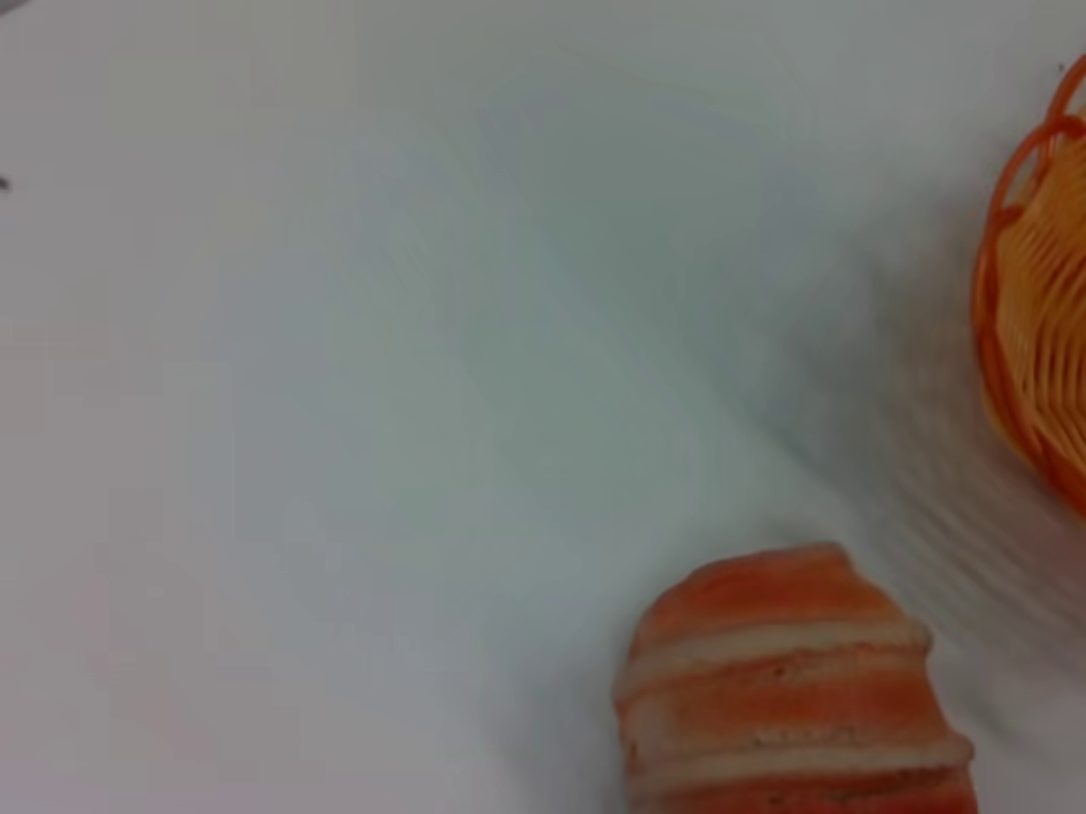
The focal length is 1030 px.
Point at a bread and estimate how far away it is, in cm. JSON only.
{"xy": [789, 680], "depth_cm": 18.5}
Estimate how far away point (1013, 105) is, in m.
0.304
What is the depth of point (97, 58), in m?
0.309
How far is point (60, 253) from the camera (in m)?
0.277
